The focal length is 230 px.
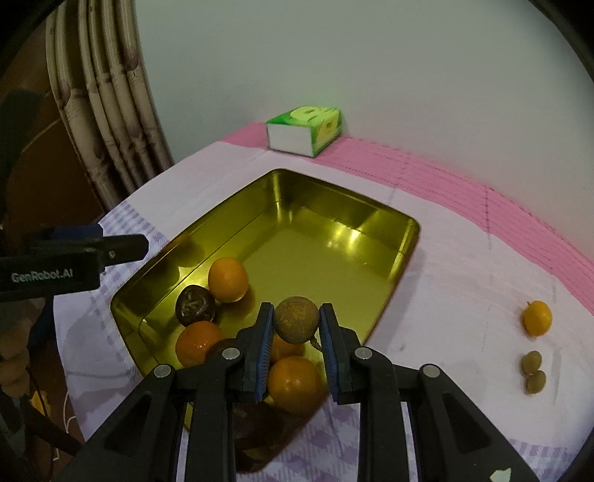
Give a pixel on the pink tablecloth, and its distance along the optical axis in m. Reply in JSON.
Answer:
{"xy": [464, 289], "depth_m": 0.186}

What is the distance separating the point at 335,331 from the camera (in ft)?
0.304

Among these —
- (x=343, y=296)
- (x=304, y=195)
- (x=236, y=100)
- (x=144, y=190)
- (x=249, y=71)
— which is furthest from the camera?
(x=236, y=100)

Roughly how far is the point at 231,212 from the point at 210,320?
11.2cm

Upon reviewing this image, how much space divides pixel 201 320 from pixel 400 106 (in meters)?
0.442

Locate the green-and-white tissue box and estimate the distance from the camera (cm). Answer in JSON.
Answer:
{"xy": [306, 130], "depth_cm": 33.6}

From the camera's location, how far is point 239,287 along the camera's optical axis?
0.182 m

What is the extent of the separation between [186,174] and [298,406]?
15.84 inches

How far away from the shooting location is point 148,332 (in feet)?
0.581

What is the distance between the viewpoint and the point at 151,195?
1.108 feet

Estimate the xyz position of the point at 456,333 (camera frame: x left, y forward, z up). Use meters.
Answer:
(-0.144, 0.159, -0.073)

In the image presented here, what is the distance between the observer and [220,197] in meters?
0.306

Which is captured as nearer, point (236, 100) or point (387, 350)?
point (387, 350)

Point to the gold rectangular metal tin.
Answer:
[403,256]

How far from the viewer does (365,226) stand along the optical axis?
0.758ft

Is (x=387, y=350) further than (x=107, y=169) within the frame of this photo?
No

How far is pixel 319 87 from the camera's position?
0.382m

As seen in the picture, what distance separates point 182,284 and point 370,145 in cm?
40.0

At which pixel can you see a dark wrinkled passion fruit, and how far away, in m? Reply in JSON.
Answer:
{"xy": [196, 306], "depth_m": 0.173}

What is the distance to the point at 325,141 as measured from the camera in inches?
15.02

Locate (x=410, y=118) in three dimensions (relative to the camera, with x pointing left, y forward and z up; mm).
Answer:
(-207, 324, 242)
